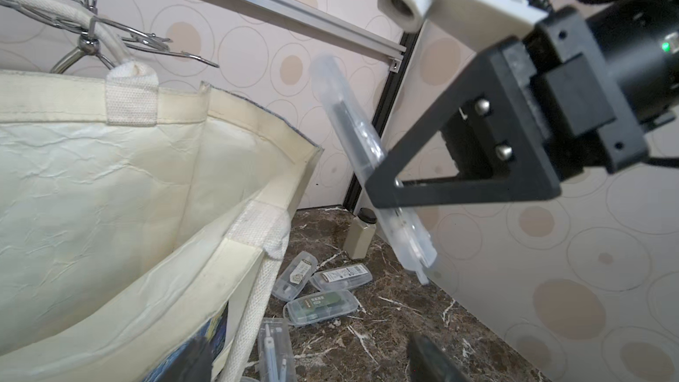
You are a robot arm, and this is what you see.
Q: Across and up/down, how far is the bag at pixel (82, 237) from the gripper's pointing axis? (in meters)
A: 0.21 meters to the left / 0.07 meters down
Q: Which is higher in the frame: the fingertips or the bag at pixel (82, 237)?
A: The bag at pixel (82, 237)
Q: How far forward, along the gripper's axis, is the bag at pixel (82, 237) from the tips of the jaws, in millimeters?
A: Around 157 millimeters
